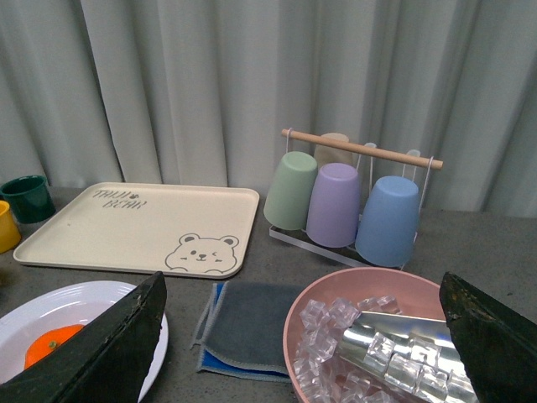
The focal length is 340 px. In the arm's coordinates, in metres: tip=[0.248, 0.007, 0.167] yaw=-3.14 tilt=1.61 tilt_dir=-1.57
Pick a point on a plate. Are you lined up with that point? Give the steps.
Plate: at (29, 316)
Going straight down, the gripper lands: below the picture
Gap right in the picture ~ -0.310 m
Gap up in the picture ~ 0.218 m
Picture right, in the arm's axes = (cos(yaw), sin(yaw)) = (cos(-3.14), sin(-3.14)) = (-1.000, -0.002)
Picture up, in the arm's axes = (-sin(yaw), cos(yaw)) = (0.002, -1.000)
Move = gap right * picture right + gap up * picture up = -0.310 * (-1.000, -0.002) + 0.218 * (0.002, -1.000) = (0.310, -0.217) m
Target = tip + move = (0.248, 0.007) + (0.310, -0.217) = (0.558, -0.210) m
Length of the move = sqrt(0.310**2 + (-0.217)**2) = 0.378 m
Lined up (within 0.02 m)? 0.378 >= 0.02, so no
